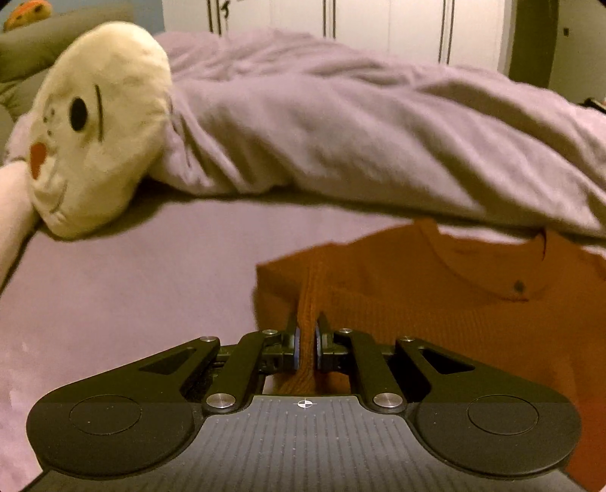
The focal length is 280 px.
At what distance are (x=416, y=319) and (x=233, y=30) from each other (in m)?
2.162

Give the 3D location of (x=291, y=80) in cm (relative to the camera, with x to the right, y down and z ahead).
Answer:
(-1.7, -21.4, 31.2)

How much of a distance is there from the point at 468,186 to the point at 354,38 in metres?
1.827

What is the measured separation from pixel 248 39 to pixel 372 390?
73.0cm

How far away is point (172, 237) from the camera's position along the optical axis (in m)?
0.290

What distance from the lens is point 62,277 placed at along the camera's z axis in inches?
9.64

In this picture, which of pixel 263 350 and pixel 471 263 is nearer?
pixel 263 350

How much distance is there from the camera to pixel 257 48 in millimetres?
508

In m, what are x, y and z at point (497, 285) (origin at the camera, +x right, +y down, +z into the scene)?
(0.184, 0.035, 0.222)

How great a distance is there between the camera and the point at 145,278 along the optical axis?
0.814 feet

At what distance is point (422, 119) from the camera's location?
273 millimetres

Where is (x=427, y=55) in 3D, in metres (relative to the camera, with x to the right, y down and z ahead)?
(0.849, -1.335, 1.468)

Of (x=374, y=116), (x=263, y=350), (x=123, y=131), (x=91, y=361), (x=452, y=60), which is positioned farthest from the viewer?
(x=452, y=60)

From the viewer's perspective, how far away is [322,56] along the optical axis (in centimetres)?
41.1

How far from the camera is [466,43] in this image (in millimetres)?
1308

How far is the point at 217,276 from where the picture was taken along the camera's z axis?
25.1cm

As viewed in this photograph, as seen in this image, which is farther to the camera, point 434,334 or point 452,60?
point 452,60

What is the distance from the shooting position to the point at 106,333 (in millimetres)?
201

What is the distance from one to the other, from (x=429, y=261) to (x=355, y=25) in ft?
6.299

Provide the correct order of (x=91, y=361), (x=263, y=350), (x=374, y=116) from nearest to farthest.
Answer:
(x=263, y=350), (x=91, y=361), (x=374, y=116)

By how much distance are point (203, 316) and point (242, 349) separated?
15.0 centimetres

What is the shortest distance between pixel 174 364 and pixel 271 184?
0.904 ft

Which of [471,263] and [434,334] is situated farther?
[471,263]
